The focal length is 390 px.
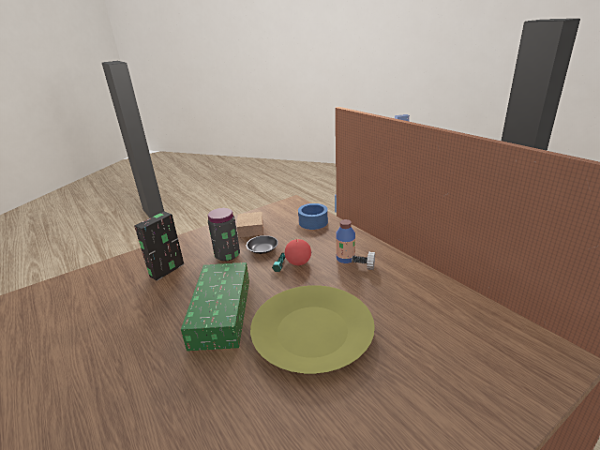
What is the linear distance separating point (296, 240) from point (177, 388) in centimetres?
48.1

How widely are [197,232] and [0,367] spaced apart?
0.615 meters

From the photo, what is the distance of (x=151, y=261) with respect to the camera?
3.365ft

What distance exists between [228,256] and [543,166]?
33.11 inches

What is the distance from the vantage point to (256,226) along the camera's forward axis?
1227 millimetres

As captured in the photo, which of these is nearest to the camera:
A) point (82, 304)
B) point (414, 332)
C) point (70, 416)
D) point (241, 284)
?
point (70, 416)

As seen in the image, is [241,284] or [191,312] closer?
[191,312]

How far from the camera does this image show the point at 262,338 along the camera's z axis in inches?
32.37

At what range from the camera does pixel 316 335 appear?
838 millimetres

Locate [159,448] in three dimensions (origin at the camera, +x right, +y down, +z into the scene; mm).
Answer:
(-232, 370, 639)

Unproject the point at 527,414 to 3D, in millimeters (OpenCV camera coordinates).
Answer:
(384, 321, 653)

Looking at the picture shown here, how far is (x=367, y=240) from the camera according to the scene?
3.867ft

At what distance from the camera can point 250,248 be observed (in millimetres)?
1158

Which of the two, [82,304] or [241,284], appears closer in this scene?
[241,284]

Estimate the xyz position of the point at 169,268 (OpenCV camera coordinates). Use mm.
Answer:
(-365, 122, 1080)

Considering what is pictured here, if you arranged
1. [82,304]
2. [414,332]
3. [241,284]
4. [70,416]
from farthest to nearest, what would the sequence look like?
[82,304]
[241,284]
[414,332]
[70,416]

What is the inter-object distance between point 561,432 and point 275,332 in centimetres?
92.2

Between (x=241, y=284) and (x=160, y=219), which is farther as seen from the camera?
(x=160, y=219)

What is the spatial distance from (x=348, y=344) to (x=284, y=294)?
0.208 metres

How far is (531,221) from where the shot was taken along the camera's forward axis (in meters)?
0.988

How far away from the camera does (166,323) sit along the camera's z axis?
0.904 metres

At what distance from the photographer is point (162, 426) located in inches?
26.57

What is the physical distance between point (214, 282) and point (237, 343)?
175mm
